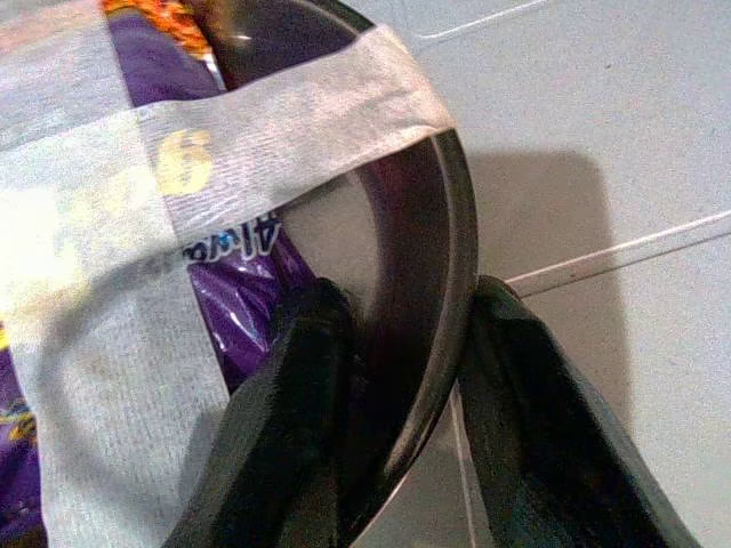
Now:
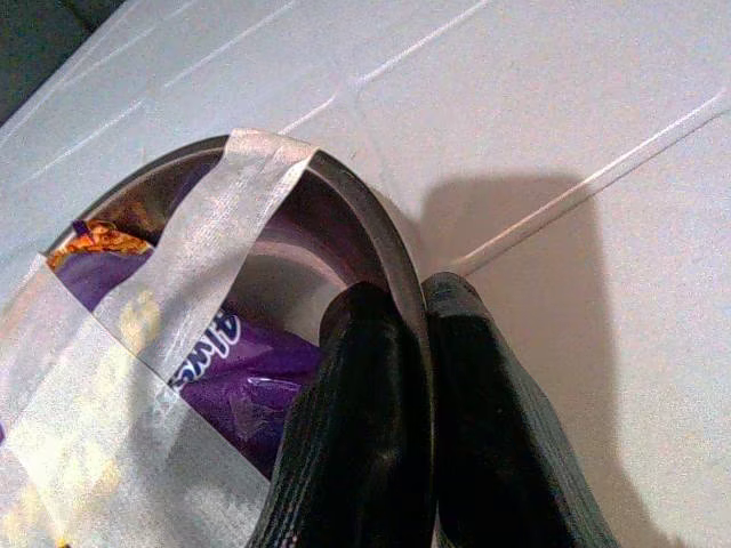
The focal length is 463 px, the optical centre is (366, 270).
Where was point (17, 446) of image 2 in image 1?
out of view
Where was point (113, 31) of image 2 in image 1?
out of view
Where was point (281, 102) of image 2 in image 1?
hidden
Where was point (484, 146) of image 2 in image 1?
[578, 144]
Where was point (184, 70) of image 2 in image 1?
out of view
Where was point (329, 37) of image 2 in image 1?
out of view
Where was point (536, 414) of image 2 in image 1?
on the gripper
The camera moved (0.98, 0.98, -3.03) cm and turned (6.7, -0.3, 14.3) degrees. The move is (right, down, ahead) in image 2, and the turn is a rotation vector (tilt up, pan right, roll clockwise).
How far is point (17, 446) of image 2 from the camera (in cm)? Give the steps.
Same point in image 1: out of view, so can't triangulate
Estimated depth: about 12.0 cm
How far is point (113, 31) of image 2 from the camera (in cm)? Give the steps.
Same point in image 1: out of view, so can't triangulate
Estimated depth: about 41.1 cm
